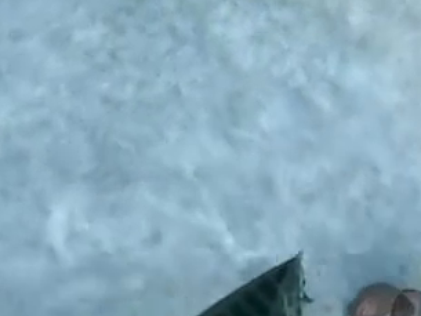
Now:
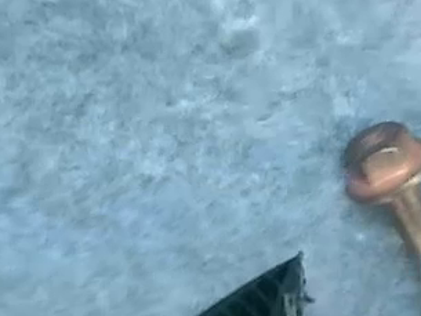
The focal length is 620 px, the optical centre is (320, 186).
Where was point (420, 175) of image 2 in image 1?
out of view
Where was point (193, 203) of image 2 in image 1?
out of view
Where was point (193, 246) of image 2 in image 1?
out of view
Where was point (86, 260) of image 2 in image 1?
out of view
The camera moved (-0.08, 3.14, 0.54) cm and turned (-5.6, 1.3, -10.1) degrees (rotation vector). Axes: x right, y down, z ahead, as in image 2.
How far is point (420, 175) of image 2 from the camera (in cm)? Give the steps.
In image 1: out of view, so can't triangulate
Depth ≈ 12.9 cm
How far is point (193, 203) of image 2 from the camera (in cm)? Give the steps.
In image 1: out of view, so can't triangulate
Depth ≈ 14.2 cm
